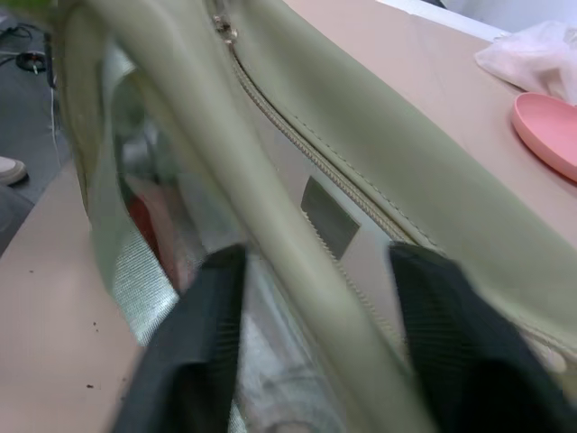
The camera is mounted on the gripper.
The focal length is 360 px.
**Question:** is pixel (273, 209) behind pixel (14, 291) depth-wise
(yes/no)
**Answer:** No

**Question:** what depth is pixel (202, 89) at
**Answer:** Approx. 9 cm

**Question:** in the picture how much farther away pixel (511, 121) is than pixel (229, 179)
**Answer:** Approx. 41 cm

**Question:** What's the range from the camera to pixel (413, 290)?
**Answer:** Approx. 8 cm

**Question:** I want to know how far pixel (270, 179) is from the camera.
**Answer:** Approx. 9 cm

